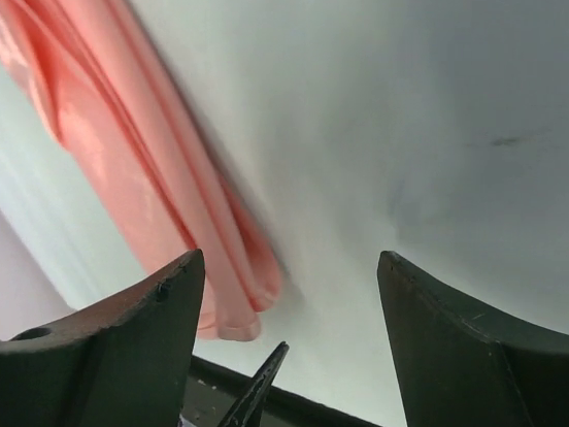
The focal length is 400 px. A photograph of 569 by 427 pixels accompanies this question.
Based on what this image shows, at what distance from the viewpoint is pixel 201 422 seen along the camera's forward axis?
0.525 meters

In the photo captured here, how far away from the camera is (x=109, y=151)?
250 mm

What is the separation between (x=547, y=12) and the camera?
0.303 feet

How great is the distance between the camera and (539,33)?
0.313 ft

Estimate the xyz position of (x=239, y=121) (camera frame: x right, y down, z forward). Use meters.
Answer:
(-0.020, -0.042, 0.185)

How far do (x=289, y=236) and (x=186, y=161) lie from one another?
0.066m

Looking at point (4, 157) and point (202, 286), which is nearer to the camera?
point (202, 286)

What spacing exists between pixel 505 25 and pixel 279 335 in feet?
0.728

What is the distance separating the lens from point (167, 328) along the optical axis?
0.107 metres

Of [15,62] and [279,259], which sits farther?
[15,62]

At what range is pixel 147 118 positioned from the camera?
0.204m

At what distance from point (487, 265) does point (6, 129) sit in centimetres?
50.0

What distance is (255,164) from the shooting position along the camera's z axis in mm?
193

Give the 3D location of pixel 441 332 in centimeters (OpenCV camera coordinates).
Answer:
(3.4, 2.6, 8.7)

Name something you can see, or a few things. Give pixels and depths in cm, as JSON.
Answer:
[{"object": "folded napkin", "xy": [115, 137], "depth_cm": 23.7}]

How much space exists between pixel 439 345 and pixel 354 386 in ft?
0.554

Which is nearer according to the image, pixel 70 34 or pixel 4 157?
pixel 70 34

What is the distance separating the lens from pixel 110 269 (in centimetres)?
46.0
